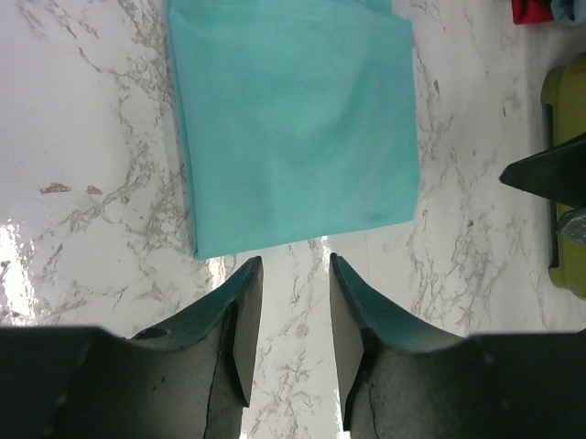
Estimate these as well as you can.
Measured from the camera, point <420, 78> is 37 cm away.
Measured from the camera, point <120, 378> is 4 cm away.
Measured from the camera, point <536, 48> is 47 cm away.
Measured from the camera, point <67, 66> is 21 cm away.
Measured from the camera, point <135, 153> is 24 cm away.
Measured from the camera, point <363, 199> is 32 cm away.
